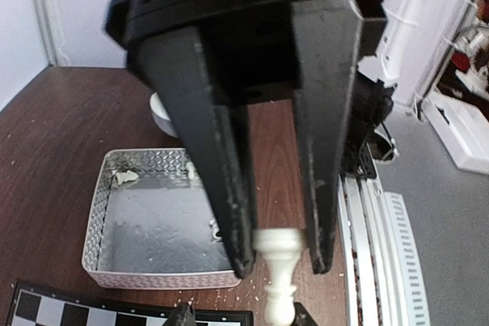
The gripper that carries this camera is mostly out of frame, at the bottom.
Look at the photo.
Operator: Determine whether the white pawn at (280, 245) is within 6 centimetres of the end-effector fingertips. Format: JSON
Robot: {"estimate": true}
Operator: hmm, the tray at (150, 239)... left of my hand or right? Format: JSON
Robot: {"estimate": "left"}
Operator: fingertips to the tray, forward component along the tool axis only, in cm? Format: JSON
Robot: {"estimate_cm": 18.8}
